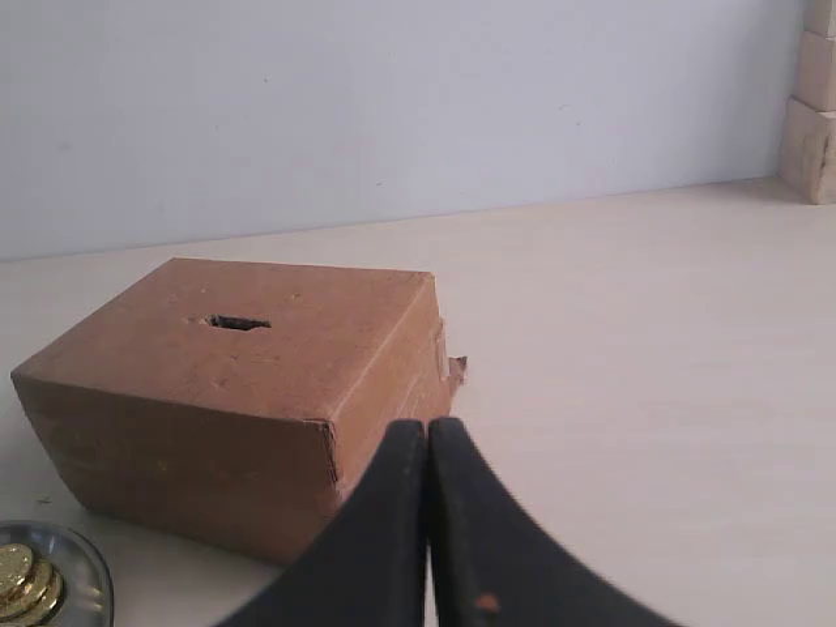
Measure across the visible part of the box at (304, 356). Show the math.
Physical size ≈ 24.8 cm
Edges: (91, 508), (425, 271)
Size in the image = sqrt((425 - 91)^2 + (508 - 271)^2) = 410 px
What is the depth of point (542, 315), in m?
0.51
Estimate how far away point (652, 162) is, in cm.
66.2
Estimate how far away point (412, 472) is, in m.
0.10
